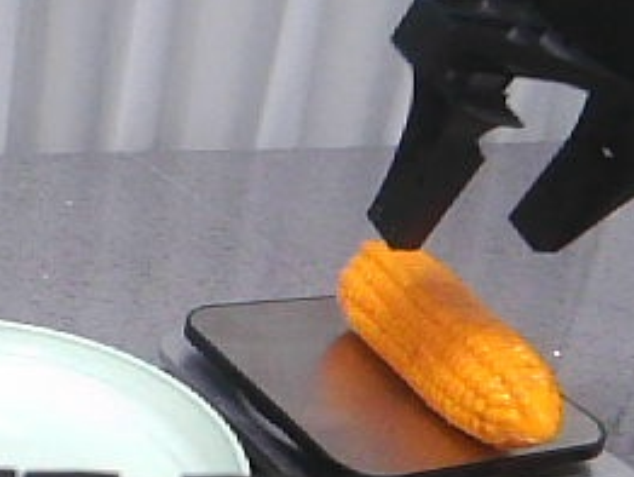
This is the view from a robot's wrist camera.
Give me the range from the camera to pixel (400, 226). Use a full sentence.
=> In camera coordinates, pixel (400, 226) has a depth of 17.6 inches.
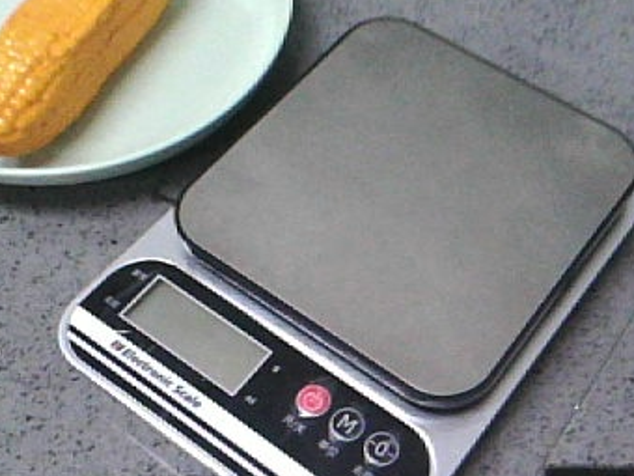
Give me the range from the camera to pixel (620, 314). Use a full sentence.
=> In camera coordinates, pixel (620, 314) has a depth of 13.9 inches.
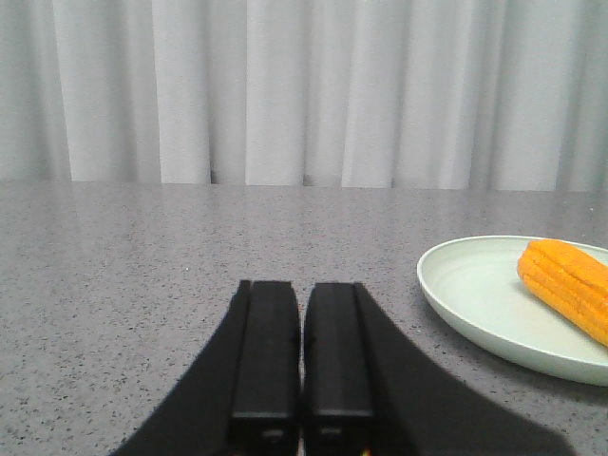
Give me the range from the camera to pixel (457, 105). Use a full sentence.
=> In camera coordinates, pixel (457, 105) has a depth of 26.3 inches.
